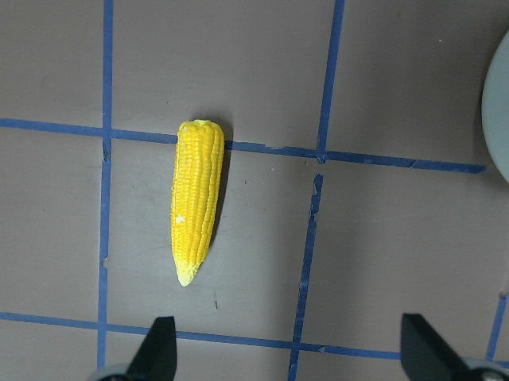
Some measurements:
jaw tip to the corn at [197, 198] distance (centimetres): 24.8
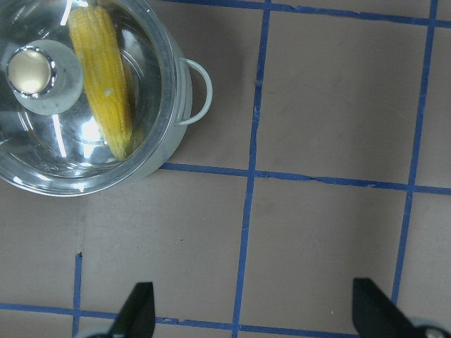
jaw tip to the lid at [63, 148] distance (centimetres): 33.1
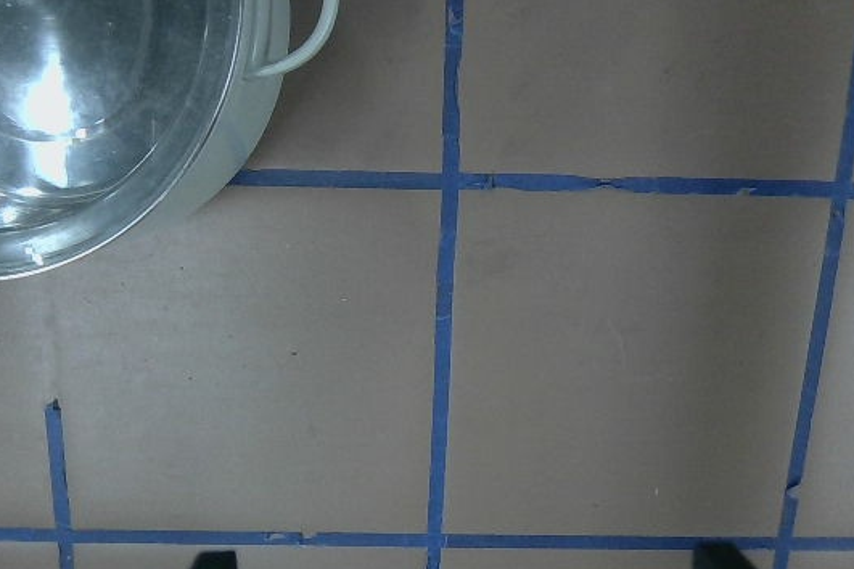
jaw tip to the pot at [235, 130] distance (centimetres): 24.4
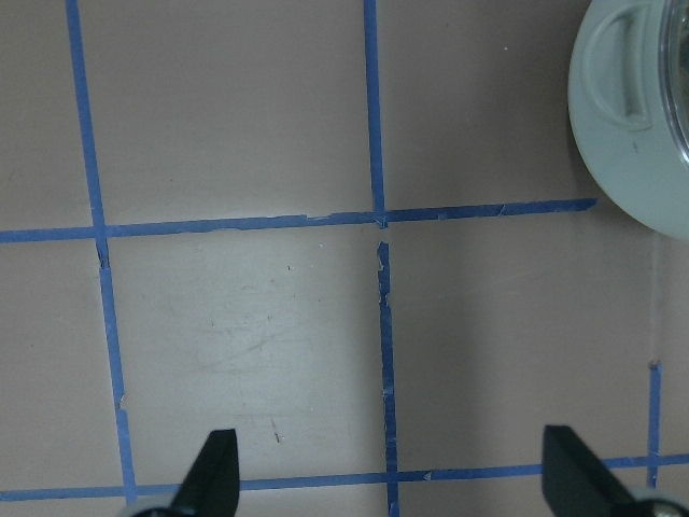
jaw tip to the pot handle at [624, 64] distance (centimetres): 30.2
